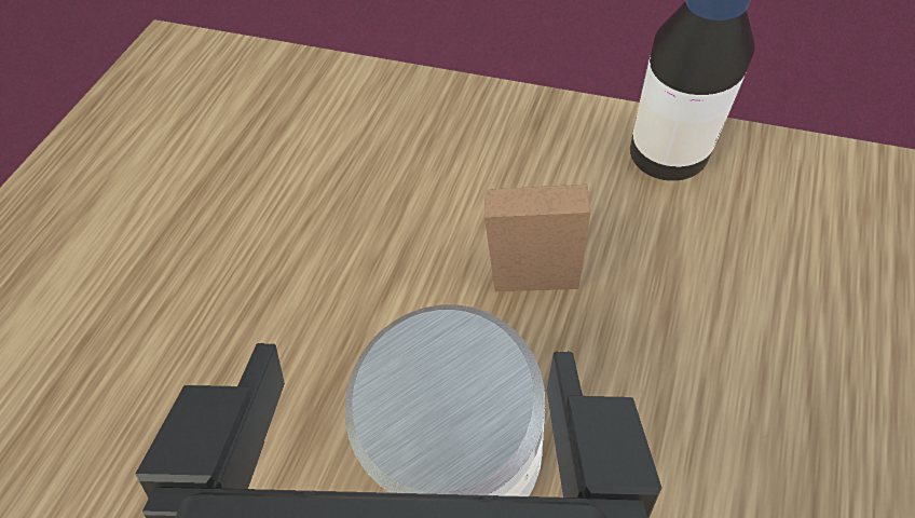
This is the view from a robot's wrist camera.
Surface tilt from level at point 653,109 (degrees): 90
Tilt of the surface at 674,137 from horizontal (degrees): 90
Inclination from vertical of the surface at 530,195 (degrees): 90
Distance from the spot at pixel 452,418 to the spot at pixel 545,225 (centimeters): 12
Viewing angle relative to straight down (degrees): 31
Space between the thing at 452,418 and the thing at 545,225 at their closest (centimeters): 6
